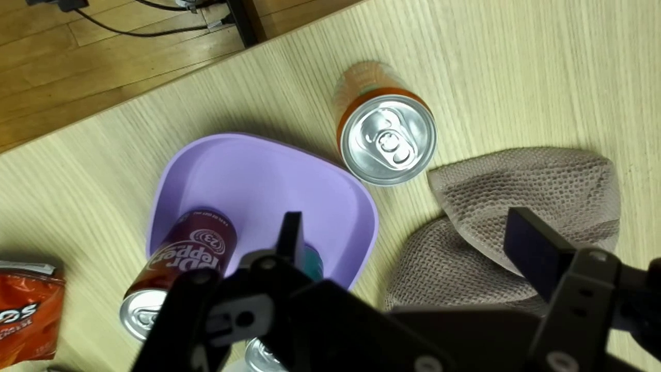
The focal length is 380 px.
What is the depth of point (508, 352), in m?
0.08
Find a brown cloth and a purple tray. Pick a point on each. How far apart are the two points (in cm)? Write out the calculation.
Brown cloth: pixel (559, 181), depth: about 31.4 cm
Purple tray: pixel (237, 173), depth: about 32.5 cm
Difference in the image plane: about 27.0 cm
Depth difference = 32.5 - 31.4 = 1.1 cm
Total distance = sqrt(difference in the image plane^2 + depth difference^2) = sqrt(27.0^2 + 1.1^2) = 27.0 cm
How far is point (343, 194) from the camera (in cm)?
33.6
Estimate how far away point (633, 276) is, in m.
0.11
